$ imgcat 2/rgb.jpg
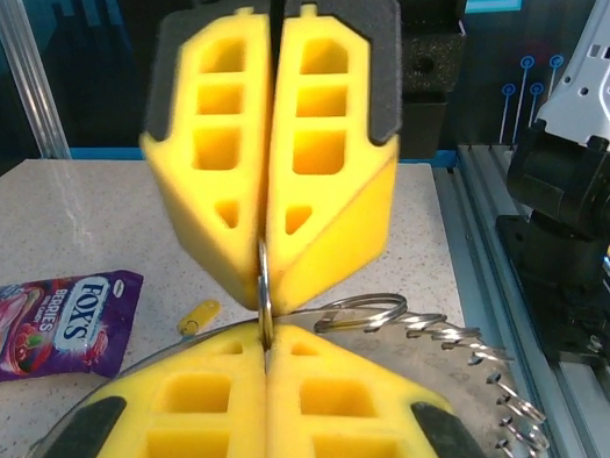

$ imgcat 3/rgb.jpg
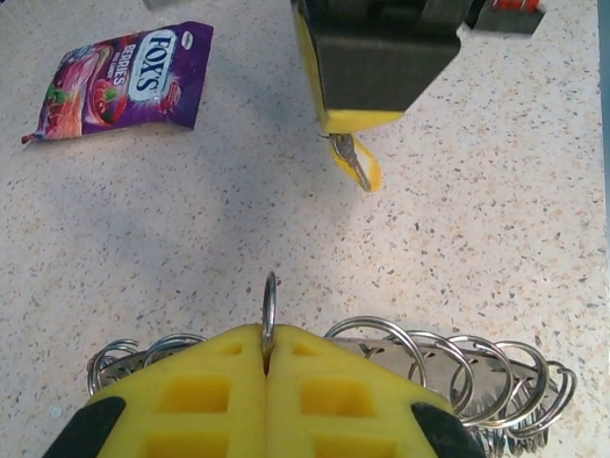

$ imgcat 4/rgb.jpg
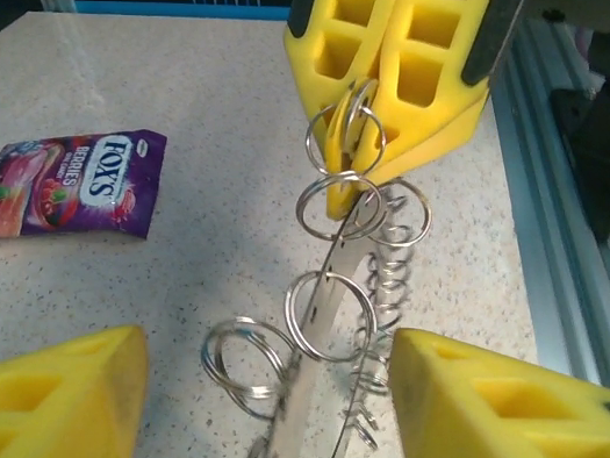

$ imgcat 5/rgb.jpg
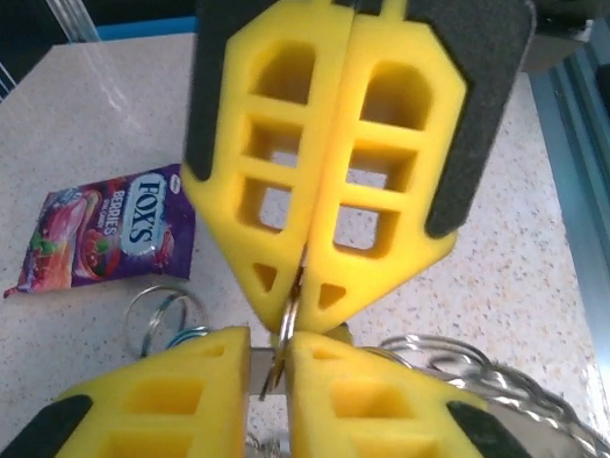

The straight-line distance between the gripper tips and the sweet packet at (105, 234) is 13.0 inches.
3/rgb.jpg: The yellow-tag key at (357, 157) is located 6.2 inches from the end effector's fingertips.
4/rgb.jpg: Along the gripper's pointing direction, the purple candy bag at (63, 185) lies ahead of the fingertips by 10.5 inches.
